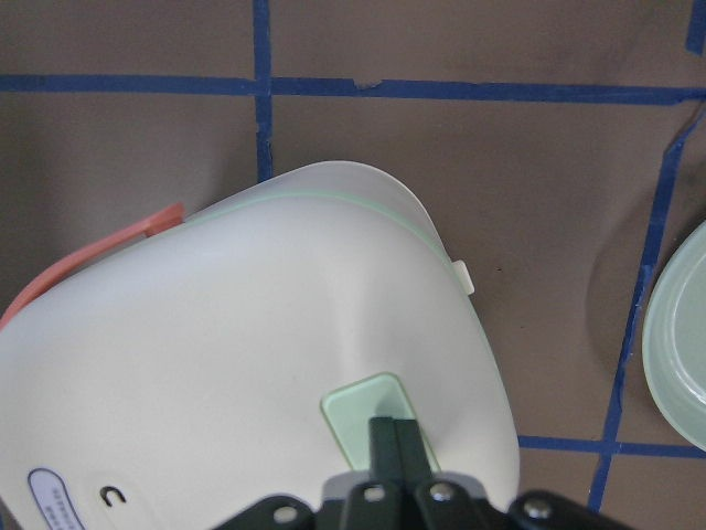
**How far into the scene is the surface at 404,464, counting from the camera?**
About 12.9 cm.

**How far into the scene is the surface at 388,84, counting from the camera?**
About 29.8 cm.

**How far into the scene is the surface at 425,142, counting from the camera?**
About 30.7 cm.

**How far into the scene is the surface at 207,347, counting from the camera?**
About 15.2 cm.

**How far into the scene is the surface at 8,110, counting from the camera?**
About 32.1 cm.

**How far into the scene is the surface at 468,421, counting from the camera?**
About 16.1 cm.

